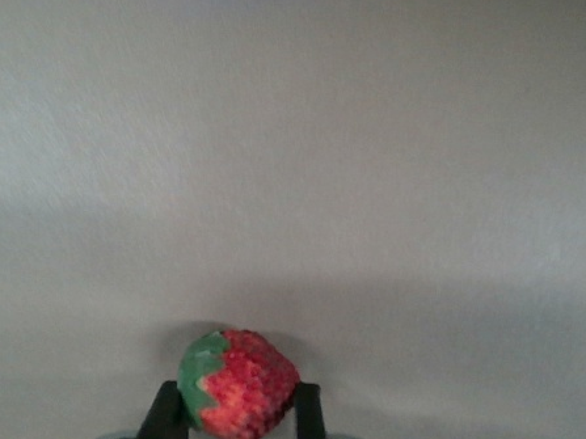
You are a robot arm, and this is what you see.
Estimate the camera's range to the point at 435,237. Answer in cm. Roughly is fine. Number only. 17
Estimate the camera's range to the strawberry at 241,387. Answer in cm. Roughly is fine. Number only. 14
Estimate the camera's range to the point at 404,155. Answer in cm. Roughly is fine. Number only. 17
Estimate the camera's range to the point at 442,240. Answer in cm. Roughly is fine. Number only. 17
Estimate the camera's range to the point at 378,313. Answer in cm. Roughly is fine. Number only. 17
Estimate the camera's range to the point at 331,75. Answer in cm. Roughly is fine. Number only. 17
